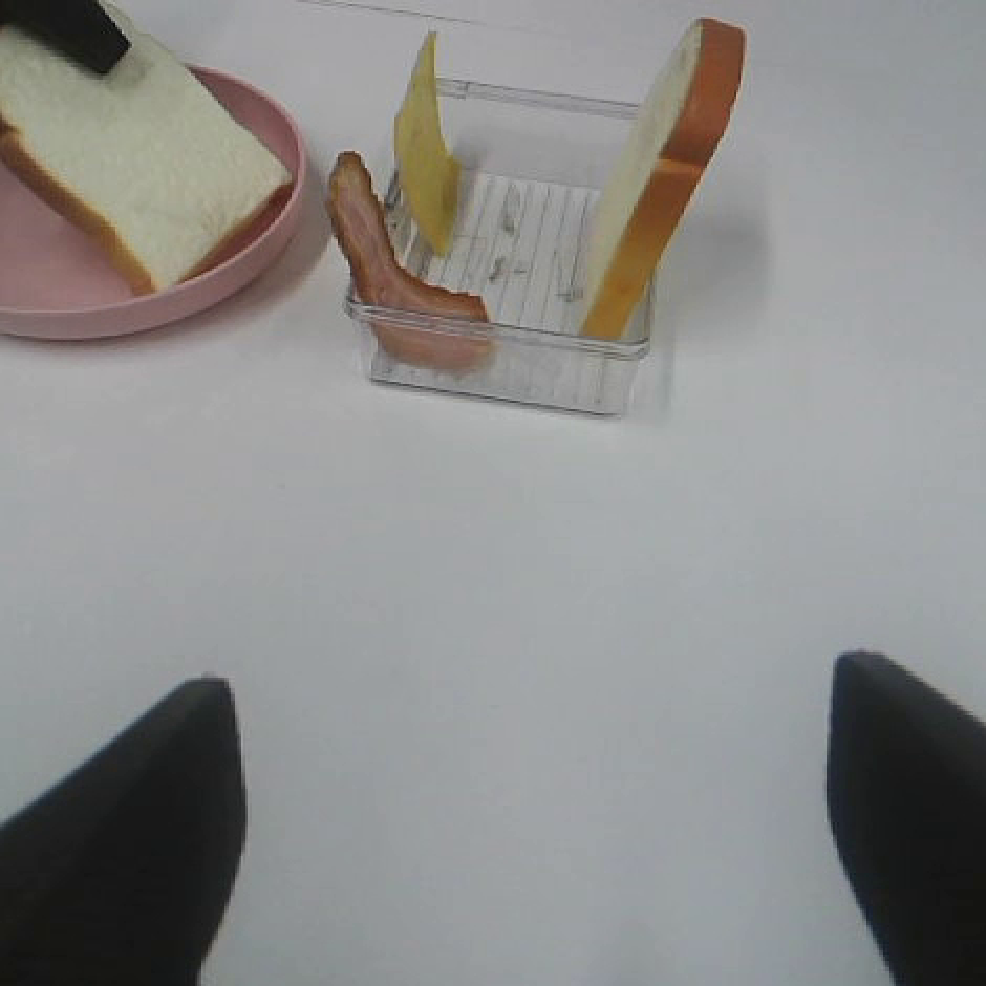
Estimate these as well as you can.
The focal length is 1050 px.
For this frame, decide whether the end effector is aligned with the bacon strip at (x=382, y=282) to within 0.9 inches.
no

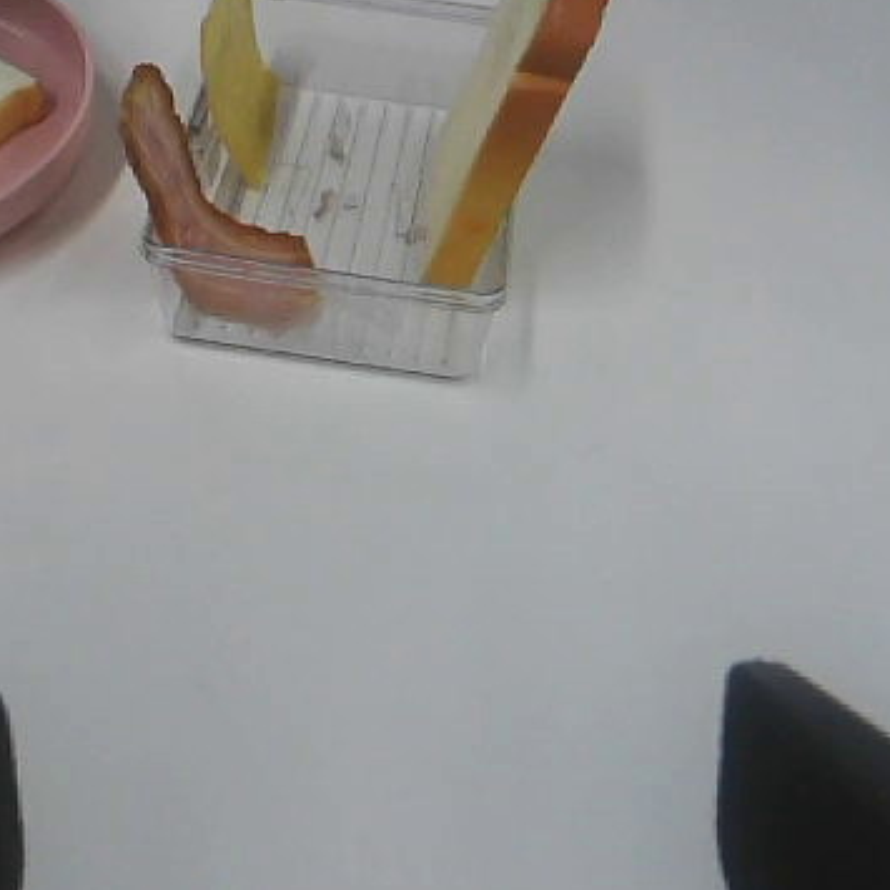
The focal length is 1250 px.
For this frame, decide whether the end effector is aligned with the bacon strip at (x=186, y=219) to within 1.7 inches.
no

